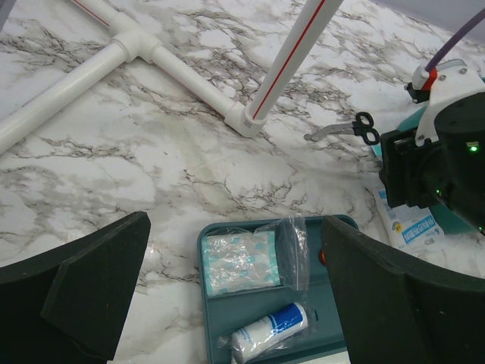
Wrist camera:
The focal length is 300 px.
- The teal tray @ (x=228, y=312) left of the gripper?
= Yes
- if the hand moves 1 cm straight ahead, does it still fall short of the teal tray @ (x=228, y=312)
= Yes
